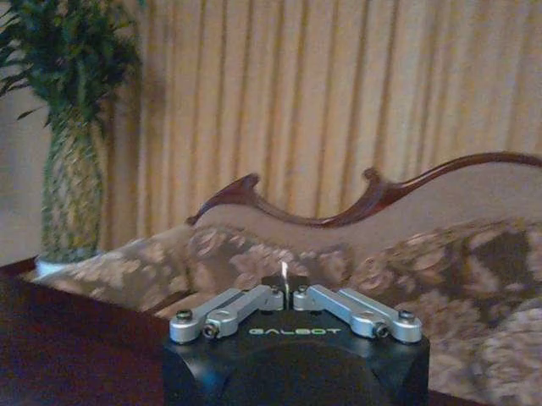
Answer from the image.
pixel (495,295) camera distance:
1.07 meters
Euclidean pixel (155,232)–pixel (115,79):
1.11 meters
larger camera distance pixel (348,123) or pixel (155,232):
pixel (155,232)
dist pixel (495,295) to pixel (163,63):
2.29 meters
